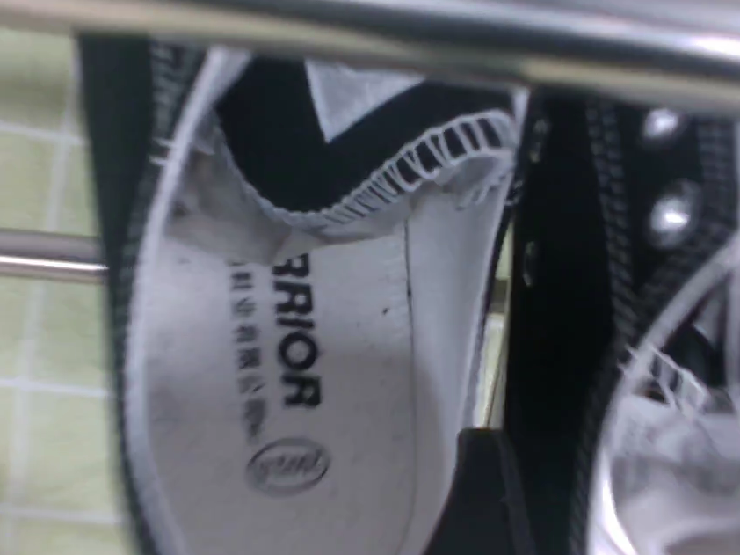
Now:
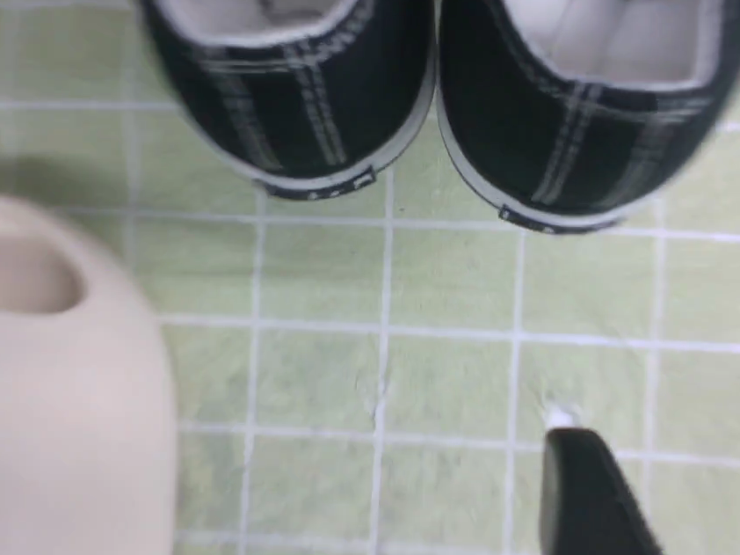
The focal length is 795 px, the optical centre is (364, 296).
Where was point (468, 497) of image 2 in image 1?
out of view
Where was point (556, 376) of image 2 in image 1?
out of view
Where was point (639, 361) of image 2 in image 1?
out of view
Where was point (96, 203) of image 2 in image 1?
out of view
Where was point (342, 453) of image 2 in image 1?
out of view
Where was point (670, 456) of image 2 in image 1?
out of view
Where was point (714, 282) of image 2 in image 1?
out of view
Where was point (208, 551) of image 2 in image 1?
out of view
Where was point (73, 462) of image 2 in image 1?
out of view
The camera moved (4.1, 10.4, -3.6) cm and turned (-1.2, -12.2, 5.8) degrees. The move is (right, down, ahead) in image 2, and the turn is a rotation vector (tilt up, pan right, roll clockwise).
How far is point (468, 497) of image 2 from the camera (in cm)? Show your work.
In image 1: out of view, so can't triangulate
Depth ≈ 29.6 cm
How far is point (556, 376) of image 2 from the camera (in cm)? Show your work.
In image 1: out of view, so can't triangulate
Depth ≈ 29.4 cm
